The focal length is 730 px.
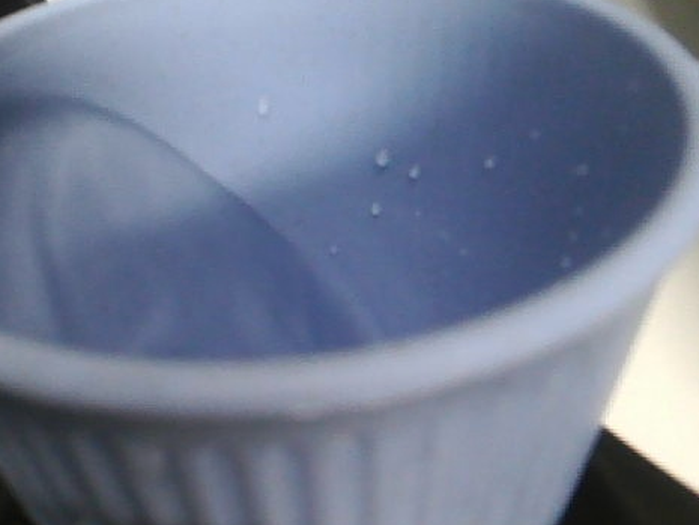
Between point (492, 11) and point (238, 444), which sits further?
point (492, 11)

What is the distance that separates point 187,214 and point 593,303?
2.96 inches

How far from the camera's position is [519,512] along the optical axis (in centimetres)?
7.2

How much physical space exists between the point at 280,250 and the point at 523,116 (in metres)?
0.05

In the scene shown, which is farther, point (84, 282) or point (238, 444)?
point (84, 282)

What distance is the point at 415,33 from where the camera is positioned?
0.10m

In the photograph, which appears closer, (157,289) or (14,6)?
(157,289)

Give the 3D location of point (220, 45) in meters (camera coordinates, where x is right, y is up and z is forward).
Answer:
(-0.019, 0.031, 0.104)

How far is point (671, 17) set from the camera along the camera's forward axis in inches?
12.93

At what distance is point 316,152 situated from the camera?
116mm

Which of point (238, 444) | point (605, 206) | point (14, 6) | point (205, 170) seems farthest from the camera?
point (14, 6)

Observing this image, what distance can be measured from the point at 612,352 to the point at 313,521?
1.10 inches

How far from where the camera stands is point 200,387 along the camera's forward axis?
47 millimetres

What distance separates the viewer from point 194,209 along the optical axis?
11.4 centimetres

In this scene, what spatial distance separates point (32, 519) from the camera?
0.233 ft

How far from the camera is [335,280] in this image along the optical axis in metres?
0.13

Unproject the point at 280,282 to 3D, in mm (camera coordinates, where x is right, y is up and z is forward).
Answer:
(-12, -3, 128)

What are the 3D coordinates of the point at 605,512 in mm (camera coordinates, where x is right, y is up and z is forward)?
(26, -26, 79)

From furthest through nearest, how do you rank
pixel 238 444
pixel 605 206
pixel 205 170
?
pixel 205 170
pixel 605 206
pixel 238 444

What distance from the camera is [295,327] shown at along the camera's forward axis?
0.432ft

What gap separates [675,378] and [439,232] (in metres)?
0.28

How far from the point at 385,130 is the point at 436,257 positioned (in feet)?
0.07
